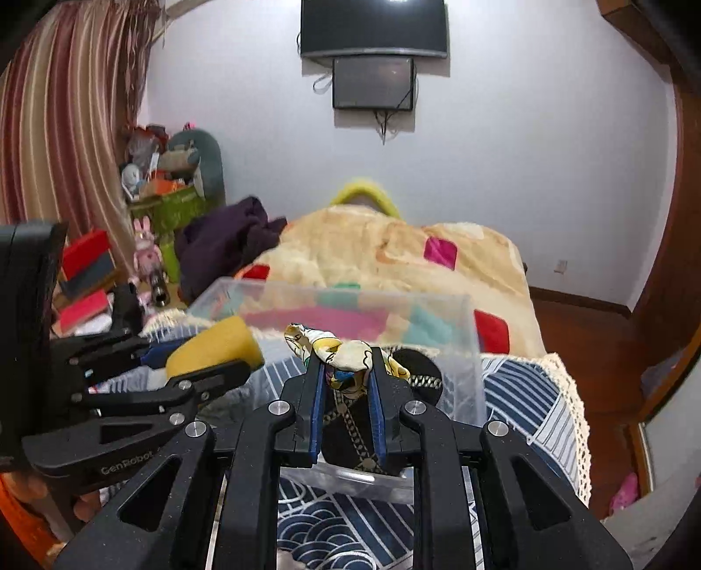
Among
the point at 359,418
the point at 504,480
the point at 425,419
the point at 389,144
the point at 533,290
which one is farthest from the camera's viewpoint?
the point at 533,290

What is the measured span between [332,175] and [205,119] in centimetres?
96.3

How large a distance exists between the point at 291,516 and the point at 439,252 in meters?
0.614

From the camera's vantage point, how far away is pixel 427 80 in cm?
98.6

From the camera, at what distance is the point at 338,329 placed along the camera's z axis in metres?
0.271

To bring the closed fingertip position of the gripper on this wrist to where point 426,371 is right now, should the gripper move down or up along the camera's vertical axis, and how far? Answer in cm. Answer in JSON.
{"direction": "down", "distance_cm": 2.7}

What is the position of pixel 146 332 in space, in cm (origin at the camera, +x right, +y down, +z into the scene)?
(-31.0, 6.4, 34.6)

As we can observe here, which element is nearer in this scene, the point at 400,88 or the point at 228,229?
the point at 228,229

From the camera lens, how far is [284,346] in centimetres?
28.9

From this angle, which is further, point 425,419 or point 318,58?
point 318,58

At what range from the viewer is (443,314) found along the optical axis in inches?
9.00

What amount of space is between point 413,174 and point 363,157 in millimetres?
277

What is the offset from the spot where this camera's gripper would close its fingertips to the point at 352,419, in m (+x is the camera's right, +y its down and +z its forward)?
(0.006, 0.054, 0.049)

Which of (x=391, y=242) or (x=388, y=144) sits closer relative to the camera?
(x=391, y=242)

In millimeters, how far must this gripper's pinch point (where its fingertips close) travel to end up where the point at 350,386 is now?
14

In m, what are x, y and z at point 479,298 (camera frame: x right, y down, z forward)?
(0.291, 0.016, 0.527)

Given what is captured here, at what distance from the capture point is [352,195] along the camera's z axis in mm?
1417

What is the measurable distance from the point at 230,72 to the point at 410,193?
133.1 cm

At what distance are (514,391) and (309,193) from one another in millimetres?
1499

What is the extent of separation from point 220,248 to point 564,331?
1.758 metres

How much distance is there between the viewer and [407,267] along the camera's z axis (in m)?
0.588

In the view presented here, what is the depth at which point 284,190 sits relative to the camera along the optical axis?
4.977ft

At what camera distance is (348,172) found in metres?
1.373

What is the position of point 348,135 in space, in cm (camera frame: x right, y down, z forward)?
(3.4, -81.6, 125.6)

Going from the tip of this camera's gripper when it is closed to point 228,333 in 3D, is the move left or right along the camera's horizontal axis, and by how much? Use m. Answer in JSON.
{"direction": "left", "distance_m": 0.074}

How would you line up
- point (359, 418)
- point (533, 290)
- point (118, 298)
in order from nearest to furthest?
point (359, 418) < point (118, 298) < point (533, 290)

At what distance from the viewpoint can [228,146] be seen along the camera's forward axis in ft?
4.657
